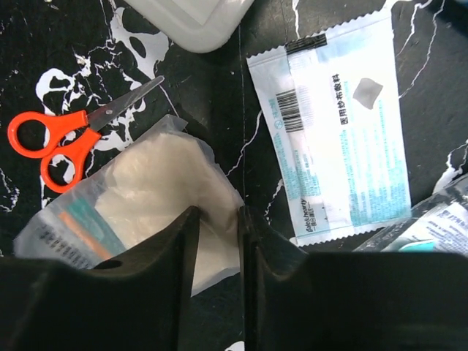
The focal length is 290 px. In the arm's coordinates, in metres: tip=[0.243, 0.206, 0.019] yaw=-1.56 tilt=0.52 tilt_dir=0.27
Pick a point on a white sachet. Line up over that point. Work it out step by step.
White sachet: pixel (340, 124)
Spot straight below the gripper: (218, 210)
Gap right in the image ≈ 0.056 m
Gap up in the image ≈ 0.046 m
Image right, in the arm's axes = (cos(yaw), sin(yaw)) = (cos(-1.56), sin(-1.56)) = (0.011, -1.000)
Image up, in the arm's axes = (-sin(yaw), cos(yaw)) = (1.000, 0.011)
Move = gap right · image right + gap up · image up = 0.056 · (0.011, -1.000) + 0.046 · (1.000, 0.011) = (0.047, -0.055) m
Goal = tip + move = (0.243, 0.206) + (0.047, -0.055) = (0.290, 0.151) m
Length of the move = √(0.047² + (-0.055)²) = 0.072 m
Already lined up (within 0.02 m)? 0.072 ≥ 0.02, so no
